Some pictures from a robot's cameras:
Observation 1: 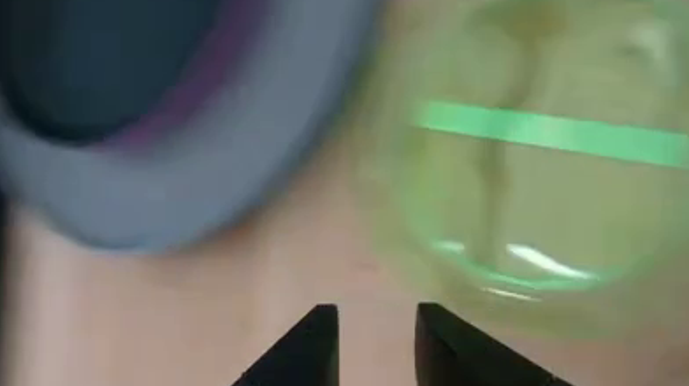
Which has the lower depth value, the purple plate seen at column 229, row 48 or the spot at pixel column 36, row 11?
the purple plate seen at column 229, row 48
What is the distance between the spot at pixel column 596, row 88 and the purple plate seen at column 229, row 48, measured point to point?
16.6 cm
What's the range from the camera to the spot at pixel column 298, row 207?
26.8 cm
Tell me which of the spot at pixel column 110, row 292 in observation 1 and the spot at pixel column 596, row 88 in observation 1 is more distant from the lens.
the spot at pixel column 110, row 292 in observation 1
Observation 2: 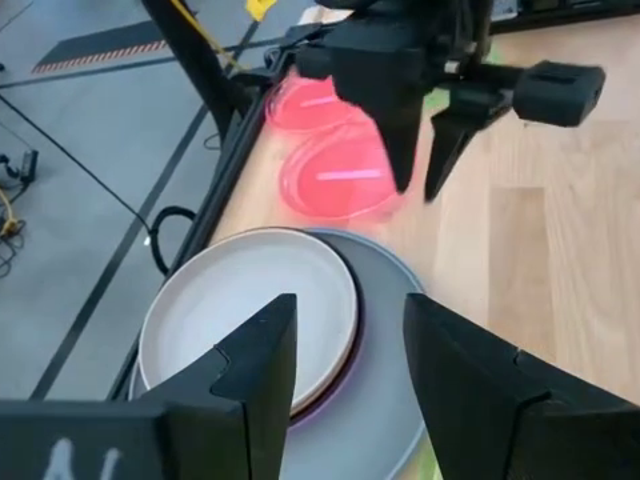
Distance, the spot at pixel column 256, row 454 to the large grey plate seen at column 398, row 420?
27.1 cm
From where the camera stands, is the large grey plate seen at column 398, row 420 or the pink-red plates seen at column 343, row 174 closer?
the large grey plate
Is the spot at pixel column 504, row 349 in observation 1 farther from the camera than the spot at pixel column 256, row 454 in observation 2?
yes
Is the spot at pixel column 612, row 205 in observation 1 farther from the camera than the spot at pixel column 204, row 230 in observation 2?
no
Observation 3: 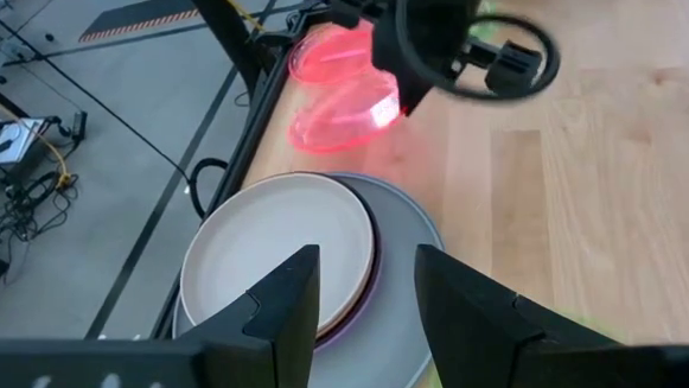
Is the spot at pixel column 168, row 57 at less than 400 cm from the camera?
yes
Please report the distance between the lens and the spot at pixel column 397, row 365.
29.9 cm
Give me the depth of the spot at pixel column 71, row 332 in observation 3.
160.4 cm
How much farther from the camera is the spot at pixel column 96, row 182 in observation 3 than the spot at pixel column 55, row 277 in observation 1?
184.7 cm
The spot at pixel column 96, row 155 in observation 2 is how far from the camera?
250.6 cm
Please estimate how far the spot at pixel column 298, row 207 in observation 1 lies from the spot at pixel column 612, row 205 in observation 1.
13.3 cm
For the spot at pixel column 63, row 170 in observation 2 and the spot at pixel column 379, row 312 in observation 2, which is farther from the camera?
the spot at pixel column 63, row 170 in observation 2
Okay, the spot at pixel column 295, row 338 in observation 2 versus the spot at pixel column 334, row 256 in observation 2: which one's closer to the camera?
the spot at pixel column 295, row 338 in observation 2
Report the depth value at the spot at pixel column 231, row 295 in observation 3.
36.4 cm
